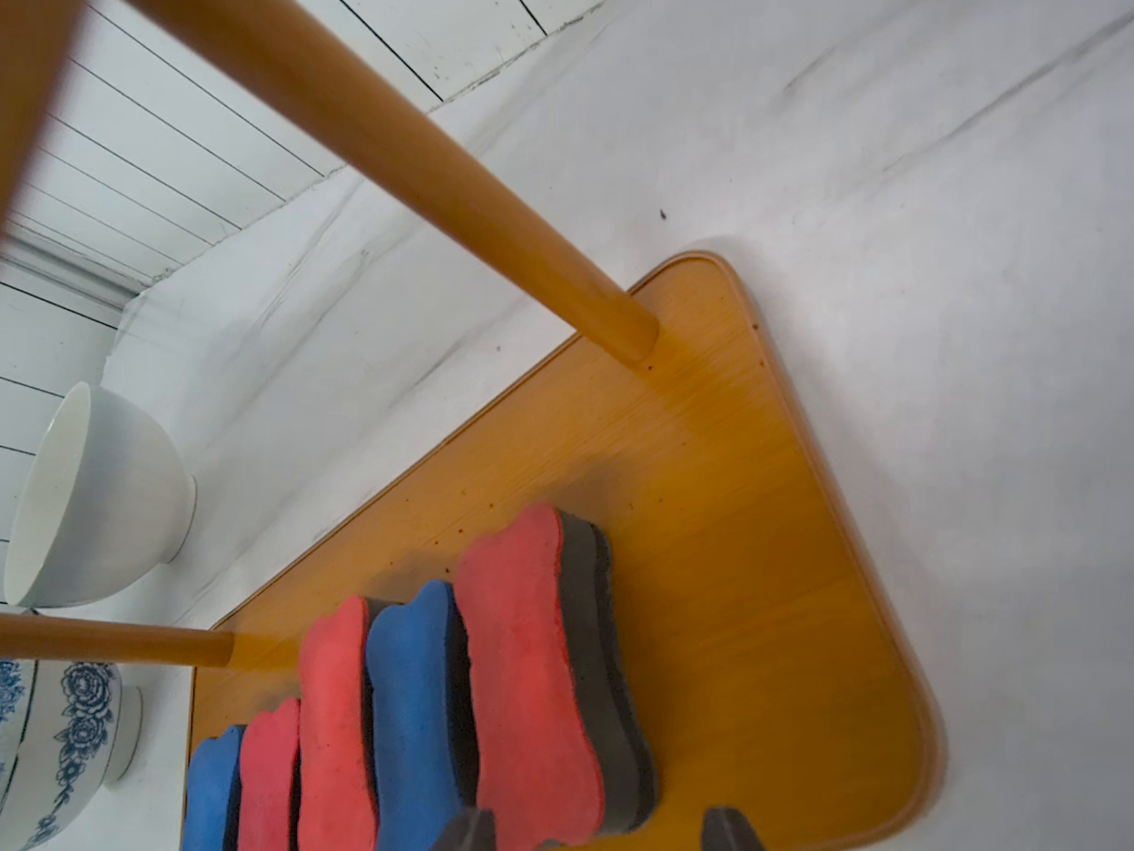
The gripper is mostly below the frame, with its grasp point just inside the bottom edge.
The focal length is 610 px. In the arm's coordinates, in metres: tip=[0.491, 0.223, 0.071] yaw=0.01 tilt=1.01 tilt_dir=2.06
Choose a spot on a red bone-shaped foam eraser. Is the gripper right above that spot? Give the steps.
Red bone-shaped foam eraser: at (530, 687)
Spot straight below the gripper: (735, 821)
Offset right in the image ≈ -0.032 m
Offset up in the image ≈ 0.025 m
Image right, in the arm's axes = (cos(yaw), sin(yaw)) = (cos(0.01), sin(0.01)) = (1.000, 0.010)
Image up, in the arm's axes = (-sin(yaw), cos(yaw)) = (-0.010, 1.000)
Move = offset right * image right + offset up * image up = -0.032 * (1.000, 0.010) + 0.025 * (-0.010, 1.000) = (-0.032, 0.025) m
Target = tip + move = (0.491, 0.223) + (-0.032, 0.025) = (0.459, 0.248) m
Distance to move = sqrt((-0.032)^2 + 0.025^2) = 0.041 m
Lined up (within 0.02 m)? 0.041 >= 0.02, so no
